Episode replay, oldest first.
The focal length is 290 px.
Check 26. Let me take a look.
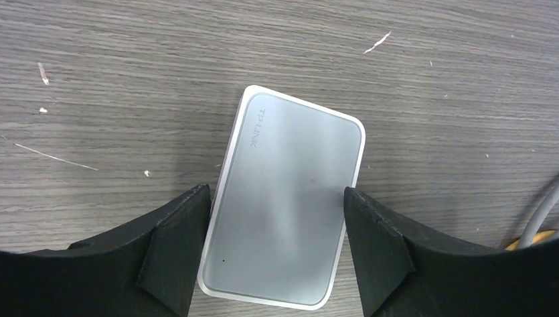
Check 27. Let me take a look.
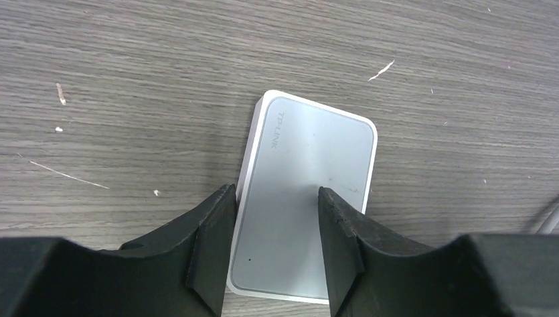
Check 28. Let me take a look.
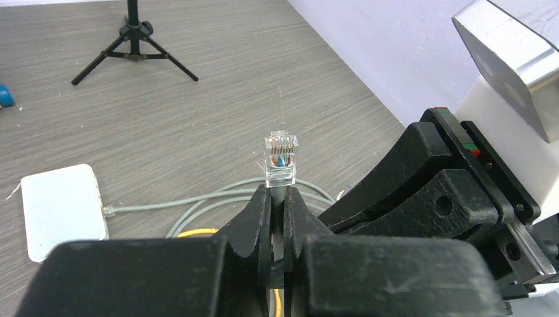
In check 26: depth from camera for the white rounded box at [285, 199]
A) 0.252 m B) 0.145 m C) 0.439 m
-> B
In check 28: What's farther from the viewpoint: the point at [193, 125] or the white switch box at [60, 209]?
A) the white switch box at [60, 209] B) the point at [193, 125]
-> B
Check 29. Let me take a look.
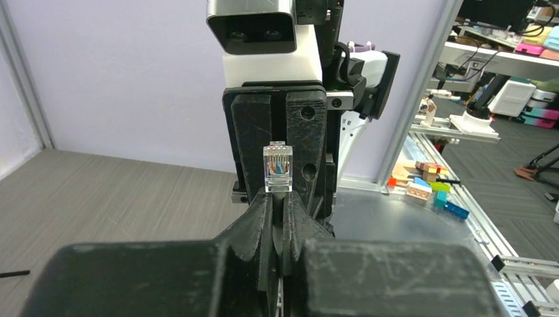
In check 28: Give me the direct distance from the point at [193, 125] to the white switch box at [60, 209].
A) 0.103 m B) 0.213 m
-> B
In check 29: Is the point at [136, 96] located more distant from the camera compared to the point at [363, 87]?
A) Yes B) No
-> A
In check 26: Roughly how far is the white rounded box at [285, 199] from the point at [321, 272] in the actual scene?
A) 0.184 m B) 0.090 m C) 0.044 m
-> C
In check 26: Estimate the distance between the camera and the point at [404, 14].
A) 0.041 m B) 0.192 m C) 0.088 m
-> B
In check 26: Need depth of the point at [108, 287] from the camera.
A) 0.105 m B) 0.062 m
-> B
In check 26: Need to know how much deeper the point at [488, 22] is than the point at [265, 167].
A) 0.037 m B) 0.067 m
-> B
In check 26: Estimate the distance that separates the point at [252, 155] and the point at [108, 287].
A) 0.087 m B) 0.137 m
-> A
